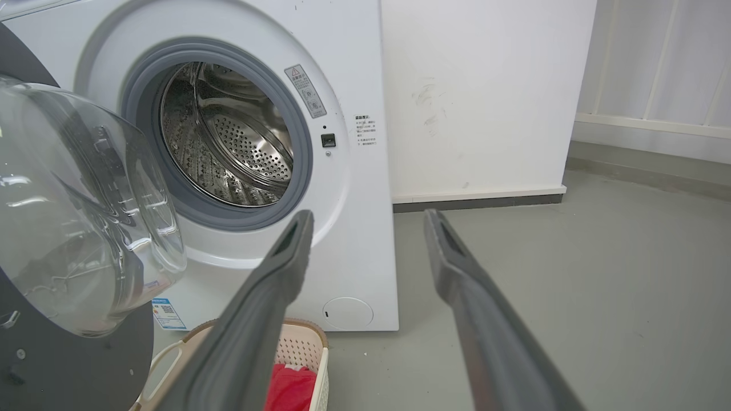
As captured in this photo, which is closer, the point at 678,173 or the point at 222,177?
the point at 222,177

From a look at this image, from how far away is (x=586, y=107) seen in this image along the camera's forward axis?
4.695 feet

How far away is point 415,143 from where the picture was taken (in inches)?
41.93

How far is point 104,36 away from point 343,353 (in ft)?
2.467

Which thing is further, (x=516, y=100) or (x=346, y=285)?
(x=516, y=100)

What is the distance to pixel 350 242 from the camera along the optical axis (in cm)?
54.9

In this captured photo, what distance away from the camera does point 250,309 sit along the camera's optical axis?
0.071 meters

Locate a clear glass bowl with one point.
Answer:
[86,211]

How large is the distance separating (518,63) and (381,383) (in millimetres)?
1027

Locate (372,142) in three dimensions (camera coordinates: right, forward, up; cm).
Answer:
(1.4, 45.2, 9.6)

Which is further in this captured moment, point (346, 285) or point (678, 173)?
point (678, 173)

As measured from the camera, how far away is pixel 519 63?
0.922 metres

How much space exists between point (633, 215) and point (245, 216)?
1.340 m

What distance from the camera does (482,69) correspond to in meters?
0.939

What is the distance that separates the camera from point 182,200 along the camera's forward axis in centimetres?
56.6

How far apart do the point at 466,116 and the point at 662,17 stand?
1.044m

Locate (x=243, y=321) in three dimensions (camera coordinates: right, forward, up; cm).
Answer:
(-2.9, 6.8, -2.9)

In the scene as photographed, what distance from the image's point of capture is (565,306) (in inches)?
27.96
